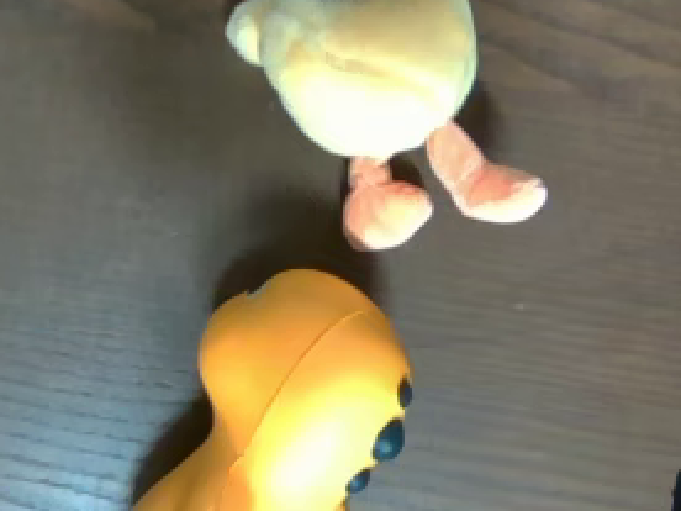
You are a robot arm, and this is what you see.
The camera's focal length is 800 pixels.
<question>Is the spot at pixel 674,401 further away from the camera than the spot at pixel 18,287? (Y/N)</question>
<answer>Y</answer>
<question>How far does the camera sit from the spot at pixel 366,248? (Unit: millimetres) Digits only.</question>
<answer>289</answer>
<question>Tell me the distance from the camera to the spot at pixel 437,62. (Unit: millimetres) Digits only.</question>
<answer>241</answer>
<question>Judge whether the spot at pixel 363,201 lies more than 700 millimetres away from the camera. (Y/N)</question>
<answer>N</answer>
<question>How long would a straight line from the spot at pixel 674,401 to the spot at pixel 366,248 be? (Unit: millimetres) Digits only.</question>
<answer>138</answer>
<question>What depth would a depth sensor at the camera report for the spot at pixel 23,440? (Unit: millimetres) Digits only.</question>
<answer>277</answer>
